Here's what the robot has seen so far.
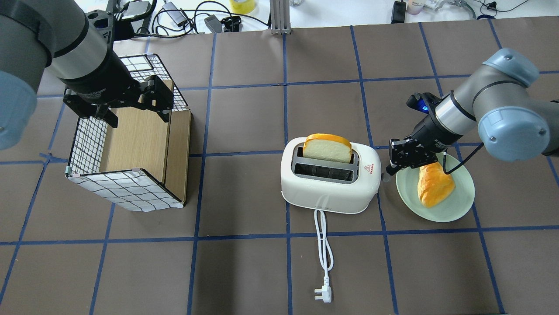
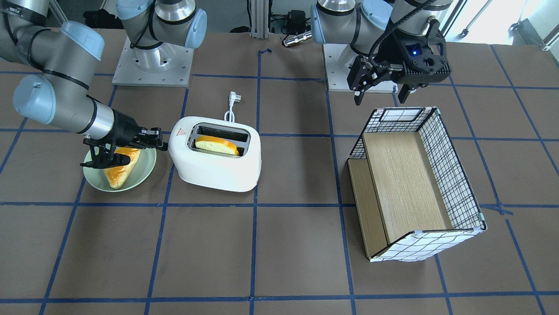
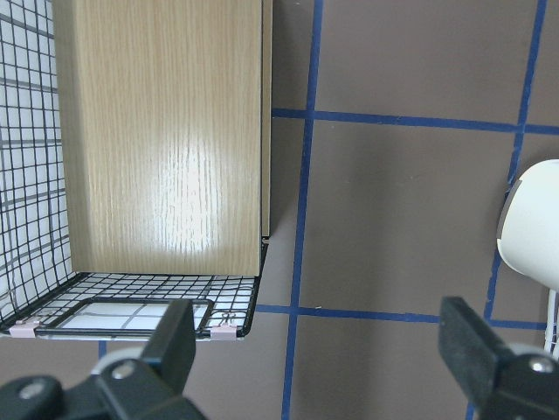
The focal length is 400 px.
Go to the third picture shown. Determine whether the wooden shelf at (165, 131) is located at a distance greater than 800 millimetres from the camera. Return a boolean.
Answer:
false
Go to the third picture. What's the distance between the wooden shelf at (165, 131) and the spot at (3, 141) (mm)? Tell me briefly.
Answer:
Around 140 millimetres.
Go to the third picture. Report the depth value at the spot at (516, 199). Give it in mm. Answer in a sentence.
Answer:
It's 462 millimetres away.
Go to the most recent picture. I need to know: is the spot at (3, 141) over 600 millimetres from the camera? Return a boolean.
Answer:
false
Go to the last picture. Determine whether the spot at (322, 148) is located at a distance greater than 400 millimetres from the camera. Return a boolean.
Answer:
true
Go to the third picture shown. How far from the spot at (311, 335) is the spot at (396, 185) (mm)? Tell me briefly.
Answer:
Just about 211 millimetres.
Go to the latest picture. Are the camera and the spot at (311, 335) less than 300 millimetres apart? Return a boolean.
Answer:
false
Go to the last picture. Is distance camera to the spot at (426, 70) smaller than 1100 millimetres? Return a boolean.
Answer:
true
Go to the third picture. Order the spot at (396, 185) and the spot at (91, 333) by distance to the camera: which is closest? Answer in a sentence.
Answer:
The spot at (91, 333) sits closer.
